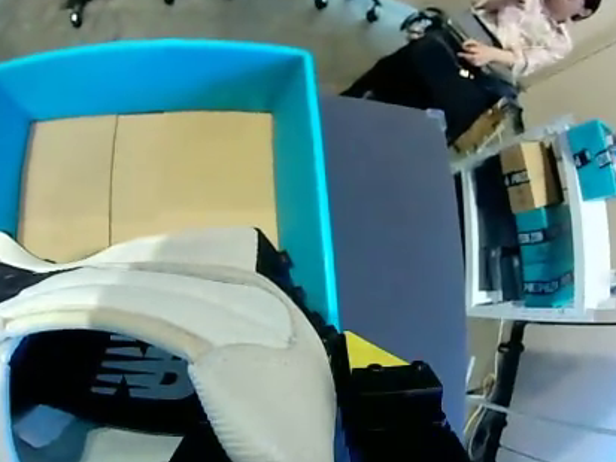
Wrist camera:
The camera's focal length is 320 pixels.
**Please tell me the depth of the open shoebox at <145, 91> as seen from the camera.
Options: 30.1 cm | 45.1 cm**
30.1 cm

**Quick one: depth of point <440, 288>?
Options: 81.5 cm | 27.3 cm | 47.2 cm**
47.2 cm

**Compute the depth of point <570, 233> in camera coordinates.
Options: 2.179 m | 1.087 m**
1.087 m

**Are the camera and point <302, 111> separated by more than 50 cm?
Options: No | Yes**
No

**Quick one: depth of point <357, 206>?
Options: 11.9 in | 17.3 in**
17.3 in

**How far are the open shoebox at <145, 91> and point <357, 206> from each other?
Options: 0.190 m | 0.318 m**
0.318 m

